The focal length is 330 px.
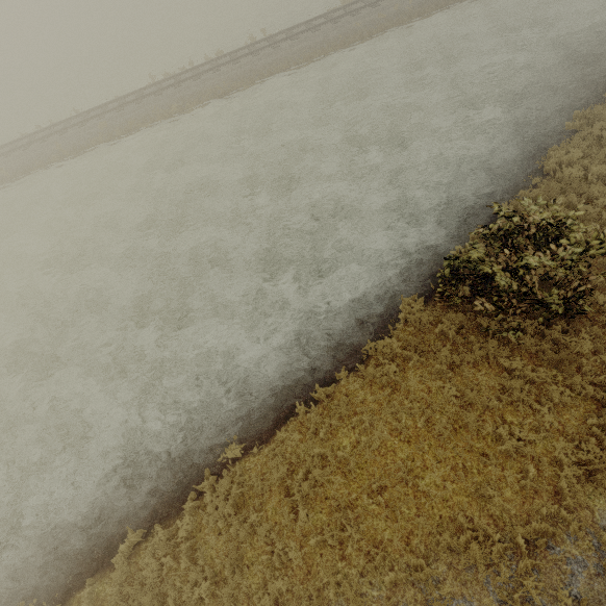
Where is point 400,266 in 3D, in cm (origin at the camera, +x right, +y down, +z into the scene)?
(305, -117, 1043)

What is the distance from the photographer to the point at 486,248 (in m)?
7.26

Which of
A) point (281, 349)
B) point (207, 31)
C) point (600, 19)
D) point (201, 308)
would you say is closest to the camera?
point (281, 349)

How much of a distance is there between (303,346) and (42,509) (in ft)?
26.9

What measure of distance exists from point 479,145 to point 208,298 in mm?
11755

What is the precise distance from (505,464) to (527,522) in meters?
0.96

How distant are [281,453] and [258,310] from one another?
14.8ft

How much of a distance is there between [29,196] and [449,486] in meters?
27.2

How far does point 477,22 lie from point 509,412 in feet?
72.0

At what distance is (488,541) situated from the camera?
5.99m

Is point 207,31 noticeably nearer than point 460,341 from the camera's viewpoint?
No

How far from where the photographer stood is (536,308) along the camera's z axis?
7729 mm

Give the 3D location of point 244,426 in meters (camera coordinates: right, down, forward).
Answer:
(-1.54, 3.20, 8.78)

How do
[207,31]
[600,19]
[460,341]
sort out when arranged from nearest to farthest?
[460,341] < [600,19] < [207,31]

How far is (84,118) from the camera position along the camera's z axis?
22.9 meters

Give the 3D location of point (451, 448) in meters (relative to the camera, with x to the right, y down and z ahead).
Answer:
(3.20, 3.12, 7.33)

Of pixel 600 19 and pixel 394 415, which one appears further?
pixel 600 19

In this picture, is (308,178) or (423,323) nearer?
(423,323)

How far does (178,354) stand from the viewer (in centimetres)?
1085

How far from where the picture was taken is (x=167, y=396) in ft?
33.0

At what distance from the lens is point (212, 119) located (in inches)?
793
